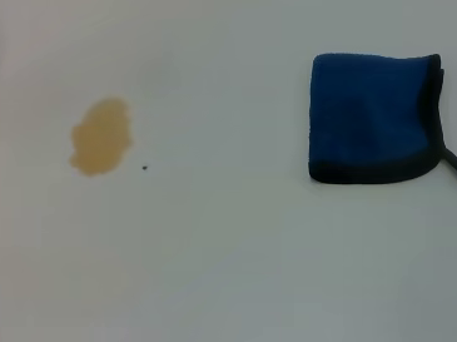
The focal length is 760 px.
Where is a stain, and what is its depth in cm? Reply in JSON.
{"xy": [100, 138], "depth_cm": 61.6}
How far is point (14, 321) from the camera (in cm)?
53.2
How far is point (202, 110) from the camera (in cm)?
62.7
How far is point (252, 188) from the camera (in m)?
0.583
